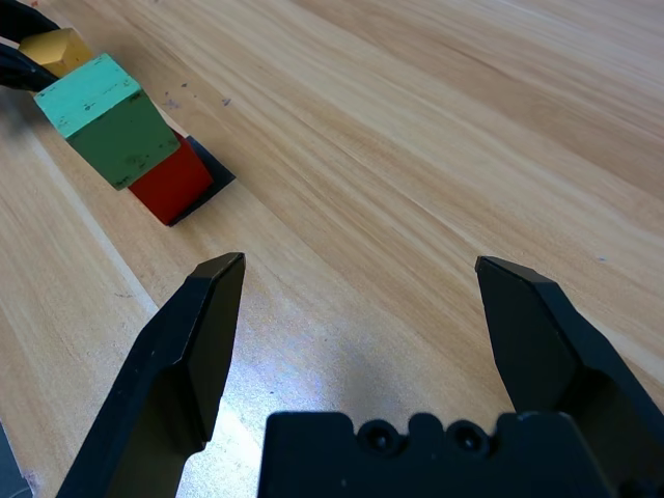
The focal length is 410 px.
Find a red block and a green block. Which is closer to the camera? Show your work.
Red block: at (176, 182), depth ≈ 23.3 cm
Green block: at (98, 106), depth ≈ 18.2 cm
Depths: 18.2 < 23.3
Closer: green block
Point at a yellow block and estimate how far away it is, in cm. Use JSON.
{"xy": [58, 51], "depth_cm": 28.5}
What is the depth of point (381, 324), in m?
0.197
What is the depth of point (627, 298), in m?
0.184
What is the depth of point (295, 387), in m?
0.190
